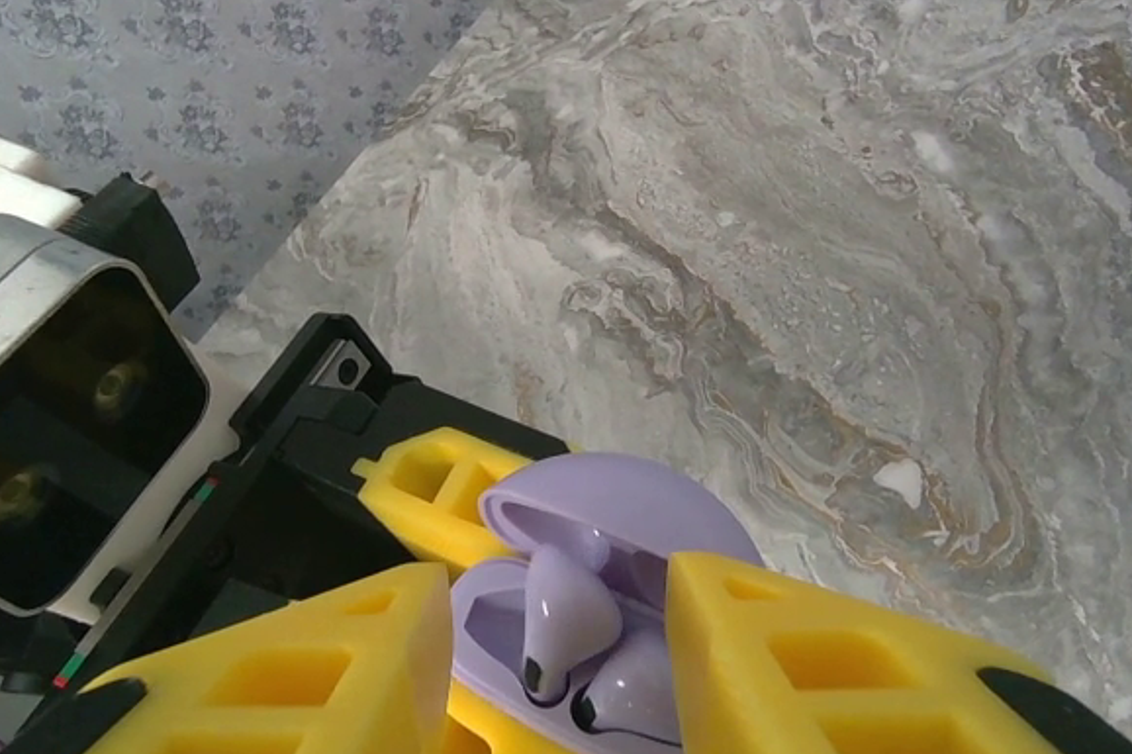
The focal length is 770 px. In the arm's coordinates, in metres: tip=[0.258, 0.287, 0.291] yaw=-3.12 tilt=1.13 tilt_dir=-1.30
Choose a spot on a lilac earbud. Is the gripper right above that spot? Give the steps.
Lilac earbud: at (574, 619)
Spot straight below the gripper: (606, 615)
Error right in the image ≈ -0.004 m
Error up in the image ≈ -0.001 m
Image right, in the arm's axes = (cos(yaw), sin(yaw)) = (cos(-3.12), sin(-3.12)) = (-1.000, -0.022)
Image up, in the arm's axes = (-sin(yaw), cos(yaw)) = (0.022, -1.000)
Move = error right · image right + error up · image up = -0.004 · (-1.000, -0.022) + (-0.001) · (0.022, -1.000) = (0.004, 0.001) m
Target = tip + move = (0.258, 0.287) + (0.004, 0.001) = (0.262, 0.288) m
Length of the move = √(0.004² + 0.001²) = 0.004 m
Lined up (within 0.02 m)? 0.004 < 0.02, so yes
